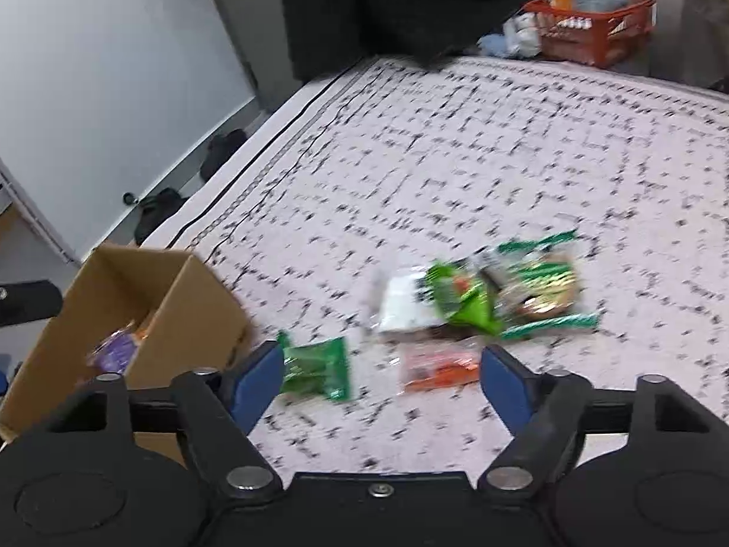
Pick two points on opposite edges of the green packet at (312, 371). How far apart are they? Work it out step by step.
True size ≈ 3.6 cm
Endpoints: (310, 394), (316, 342)
Apparent size = sqrt((316 - 310)^2 + (394 - 342)^2) = 52 px
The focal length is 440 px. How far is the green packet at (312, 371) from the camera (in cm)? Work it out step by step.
Depth = focal length * true size / apparent size = 440 * 3.6 / 52 = 30.5 cm
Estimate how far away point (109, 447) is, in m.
0.056
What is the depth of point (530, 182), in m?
0.369
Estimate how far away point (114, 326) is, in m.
0.357
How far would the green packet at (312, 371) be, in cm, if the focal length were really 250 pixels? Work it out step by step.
Depth = focal length * true size / apparent size = 250 * 3.6 / 52 = 17.3 cm
